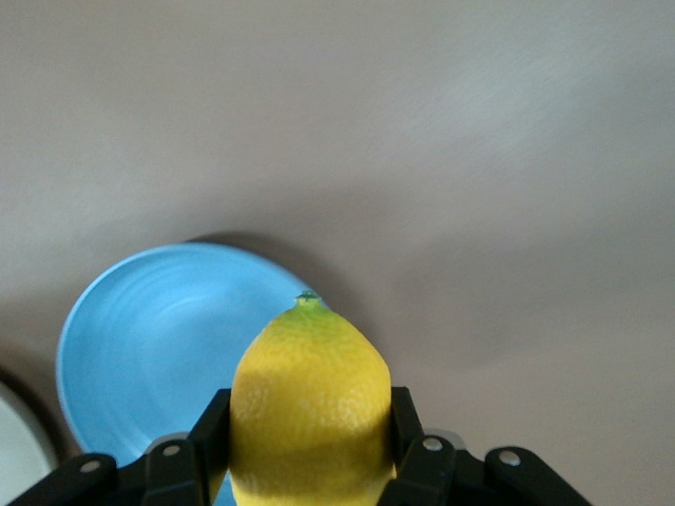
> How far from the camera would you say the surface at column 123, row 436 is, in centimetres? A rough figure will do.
Its depth is about 28 cm.
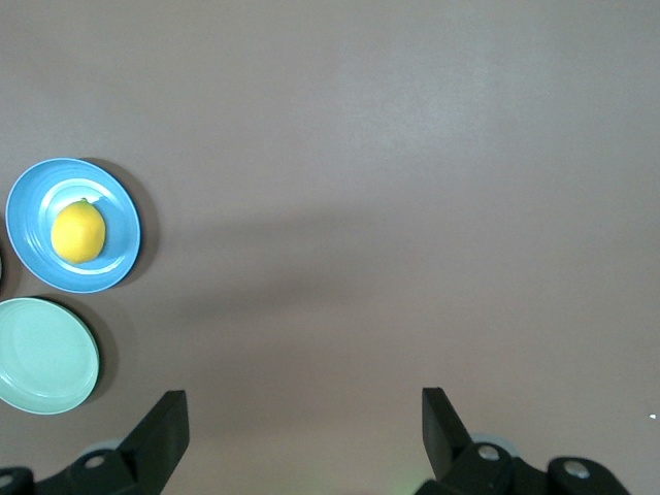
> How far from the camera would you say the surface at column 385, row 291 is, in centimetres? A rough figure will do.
Its depth is about 59 cm.
